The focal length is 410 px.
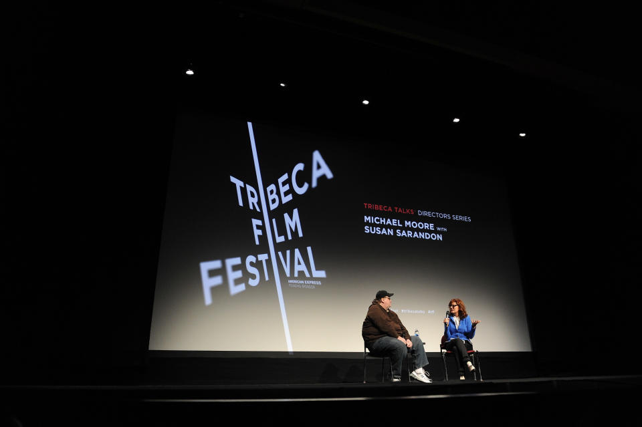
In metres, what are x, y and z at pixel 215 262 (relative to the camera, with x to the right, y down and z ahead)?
(-1.07, 0.50, 4.22)

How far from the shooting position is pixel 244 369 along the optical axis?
4.02 meters

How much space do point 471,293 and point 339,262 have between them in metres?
1.87

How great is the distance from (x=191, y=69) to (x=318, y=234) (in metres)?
2.24

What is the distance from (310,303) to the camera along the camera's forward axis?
449 cm

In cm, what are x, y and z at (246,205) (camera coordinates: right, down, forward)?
(-81, -9, 448)

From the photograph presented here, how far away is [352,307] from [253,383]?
4.46 feet

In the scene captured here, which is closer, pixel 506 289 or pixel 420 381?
pixel 420 381

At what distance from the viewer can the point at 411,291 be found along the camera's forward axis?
5.00 meters

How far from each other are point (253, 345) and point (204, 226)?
4.27 feet

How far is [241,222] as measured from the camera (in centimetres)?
441

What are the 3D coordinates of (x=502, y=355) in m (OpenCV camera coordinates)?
(2.28, 1.78, 5.20)

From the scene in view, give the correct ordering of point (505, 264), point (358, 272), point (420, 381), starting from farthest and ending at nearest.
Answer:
point (505, 264) > point (358, 272) > point (420, 381)

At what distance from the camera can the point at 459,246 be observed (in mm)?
5402

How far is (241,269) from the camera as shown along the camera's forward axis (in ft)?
14.1

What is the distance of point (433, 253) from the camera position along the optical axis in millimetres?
5223

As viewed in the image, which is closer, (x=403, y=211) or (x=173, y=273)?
(x=173, y=273)

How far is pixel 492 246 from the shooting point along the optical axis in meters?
5.64

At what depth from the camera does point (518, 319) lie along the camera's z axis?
5.54 meters

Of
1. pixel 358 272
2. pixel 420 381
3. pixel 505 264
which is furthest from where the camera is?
pixel 505 264

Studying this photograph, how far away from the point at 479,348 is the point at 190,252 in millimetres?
3650

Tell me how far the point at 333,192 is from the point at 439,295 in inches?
72.7

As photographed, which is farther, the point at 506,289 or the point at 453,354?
the point at 506,289
